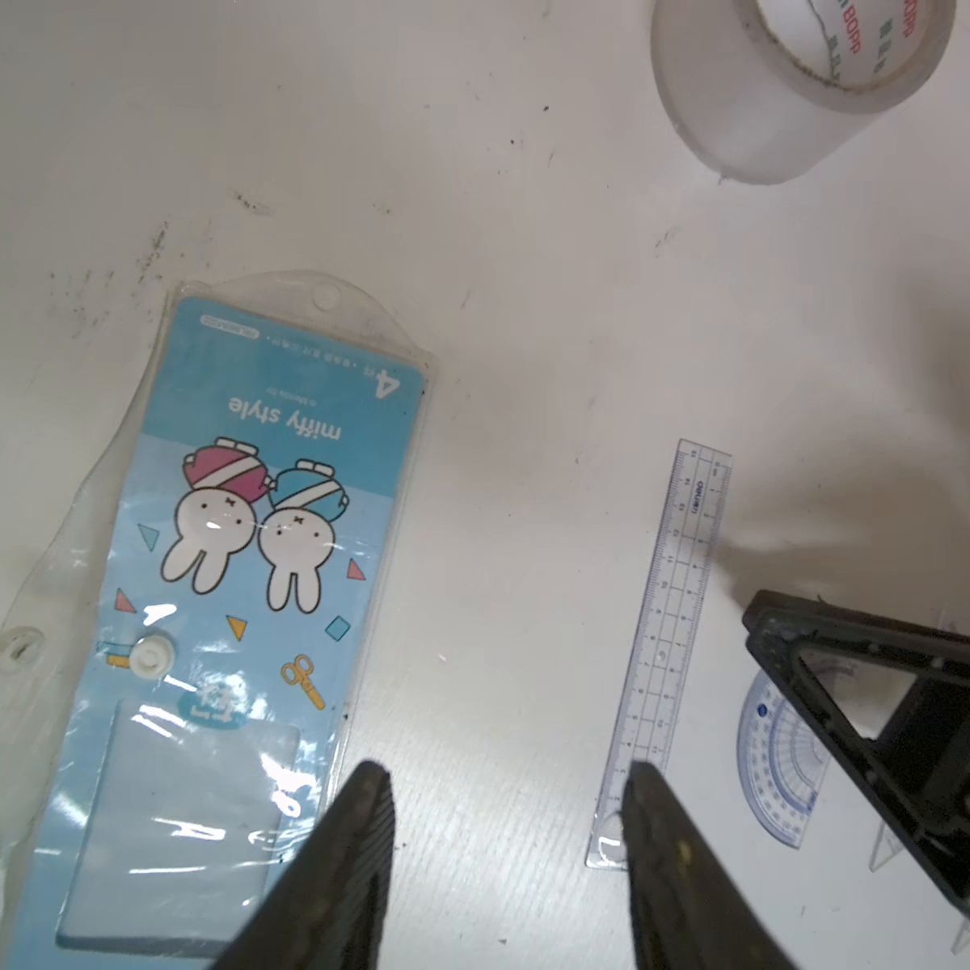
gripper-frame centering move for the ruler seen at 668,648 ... right by 6.5 centimetres, down by 6.8 centimetres
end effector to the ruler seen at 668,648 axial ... 10.6 centimetres
